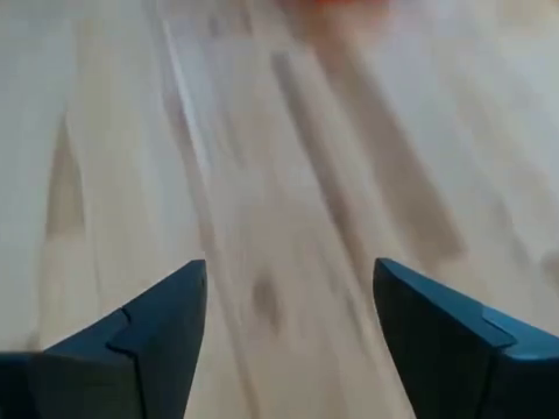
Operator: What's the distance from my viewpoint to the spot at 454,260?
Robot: It's about 27.9 cm away.
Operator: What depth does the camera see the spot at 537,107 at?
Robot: 34.1 cm from the camera.
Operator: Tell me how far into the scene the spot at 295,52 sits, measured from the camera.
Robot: Roughly 36.2 cm.
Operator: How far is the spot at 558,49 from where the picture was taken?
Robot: The spot at 558,49 sits about 37.2 cm away.
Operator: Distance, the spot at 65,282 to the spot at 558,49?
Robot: Around 47.6 cm, point to point.
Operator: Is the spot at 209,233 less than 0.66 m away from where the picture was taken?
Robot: Yep.
